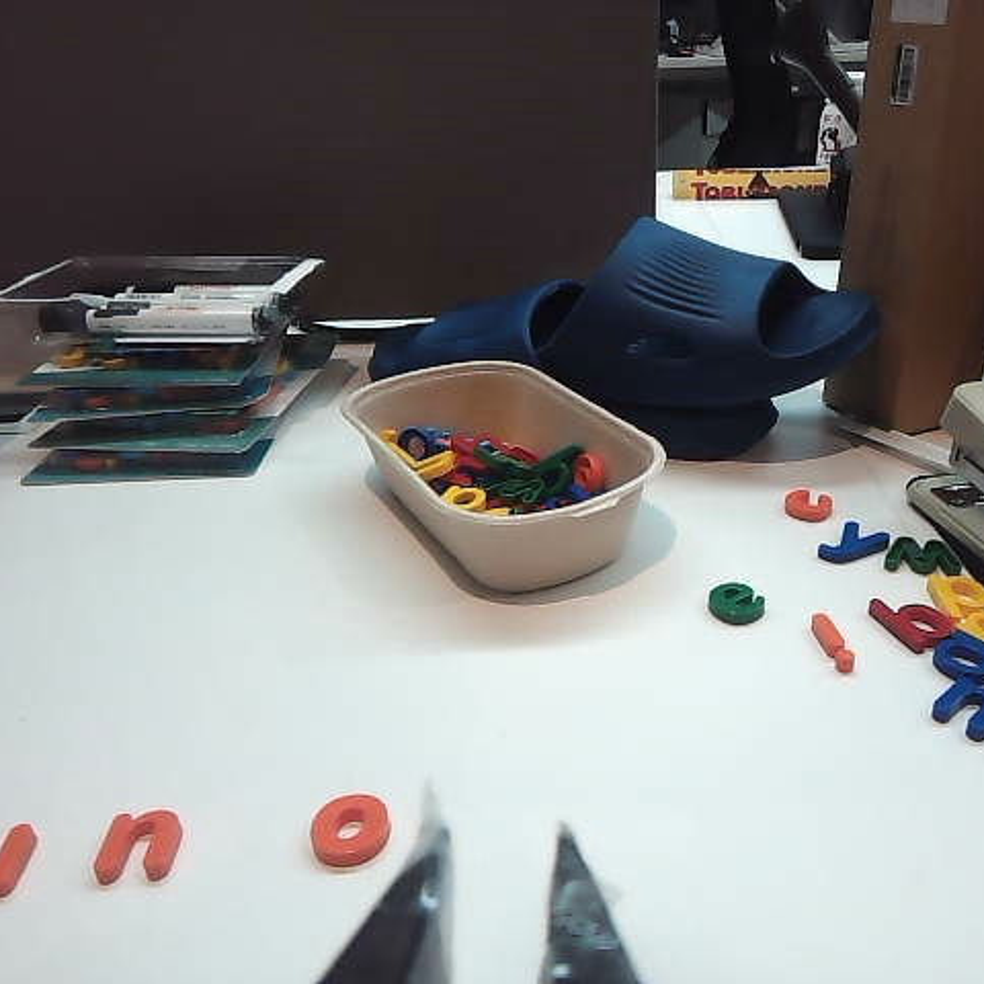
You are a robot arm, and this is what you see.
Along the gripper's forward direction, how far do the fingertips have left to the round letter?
about 13.5 centimeters
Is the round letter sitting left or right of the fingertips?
left
